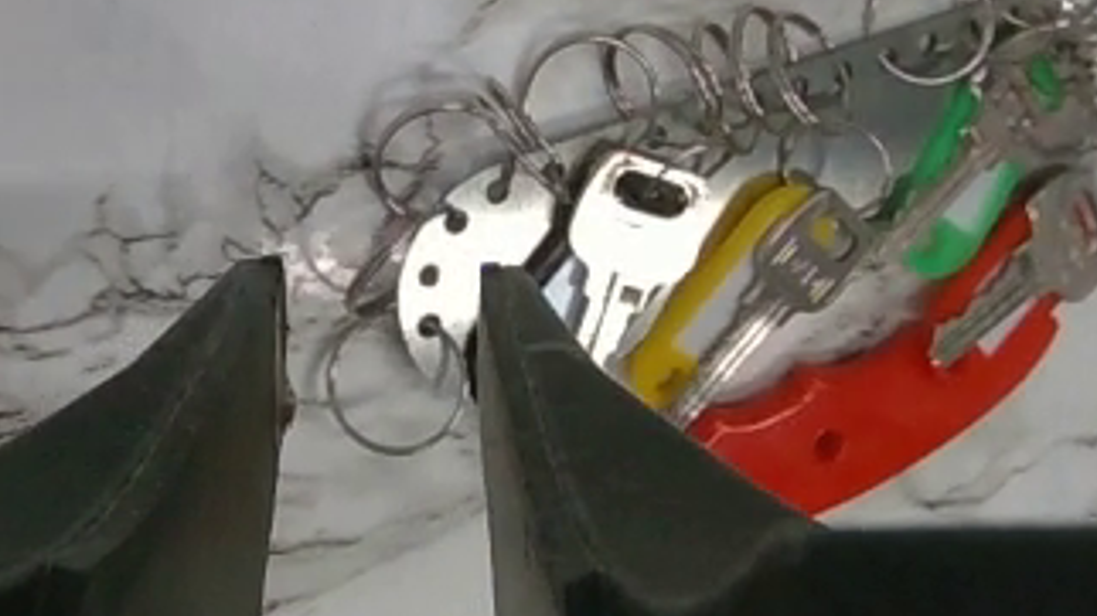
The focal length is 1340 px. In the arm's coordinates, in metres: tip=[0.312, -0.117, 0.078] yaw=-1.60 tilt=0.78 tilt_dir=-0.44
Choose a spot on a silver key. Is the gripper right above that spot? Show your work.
Silver key: at (642, 219)
Spot straight below the gripper: (246, 179)
Error right in the image ≈ 0.064 m
Error up in the image ≈ -0.010 m
Image right, in the arm's axes = (cos(yaw), sin(yaw)) = (cos(-1.60), sin(-1.60)) = (-0.029, -1.000)
Image up, in the arm's axes = (-sin(yaw), cos(yaw)) = (1.000, -0.029)
Move = error right · image right + error up · image up = 0.064 · (-0.029, -1.000) + (-0.010) · (1.000, -0.029) = (-0.012, -0.064) m
Goal = tip + move = (0.312, -0.117) + (-0.012, -0.064) = (0.300, -0.181) m
Distance to move = √((-0.012)² + (-0.064)²) = 0.065 m
Lined up (within 0.02 m)? 0.065 ≥ 0.02, so no
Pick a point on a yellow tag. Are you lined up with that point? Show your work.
Yellow tag: at (666, 362)
Spot straight below the gripper: (246, 179)
Error right in the image ≈ 0.074 m
Error up in the image ≈ -0.039 m
Image right, in the arm's axes = (cos(yaw), sin(yaw)) = (cos(-1.60), sin(-1.60)) = (-0.029, -1.000)
Image up, in the arm's axes = (-sin(yaw), cos(yaw)) = (1.000, -0.029)
Move = error right · image right + error up · image up = 0.074 · (-0.029, -1.000) + (-0.039) · (1.000, -0.029) = (-0.041, -0.073) m
Goal = tip + move = (0.312, -0.117) + (-0.041, -0.073) = (0.271, -0.190) m
Distance to move = √((-0.041)² + (-0.073)²) = 0.084 m
Lined up (within 0.02 m)? 0.084 ≥ 0.02, so no
